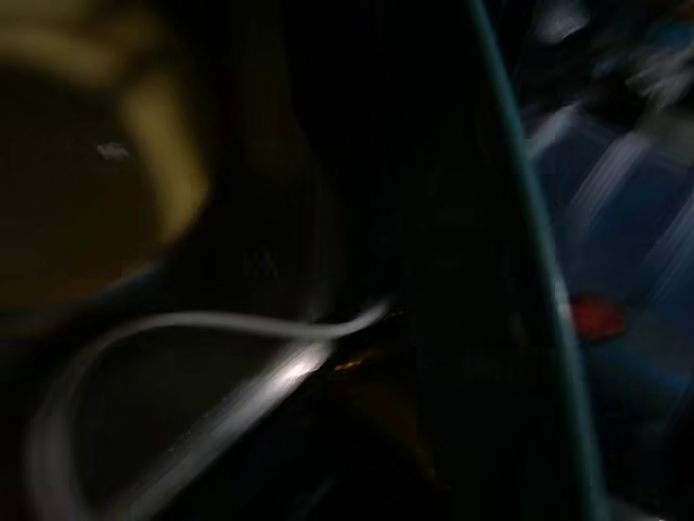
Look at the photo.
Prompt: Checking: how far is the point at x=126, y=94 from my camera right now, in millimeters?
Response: It's 283 millimeters away.

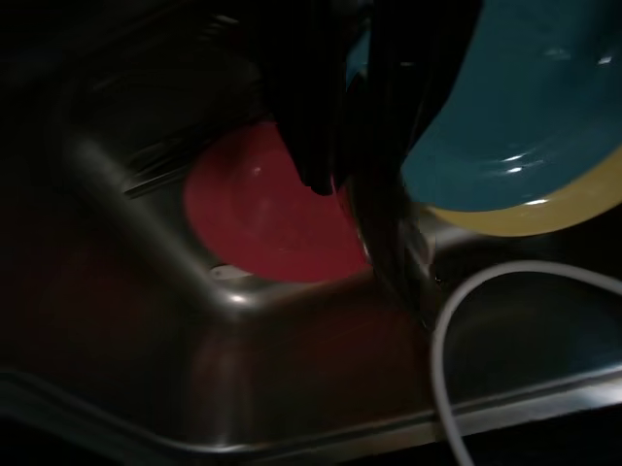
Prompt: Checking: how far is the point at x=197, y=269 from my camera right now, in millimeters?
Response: It's 443 millimeters away.

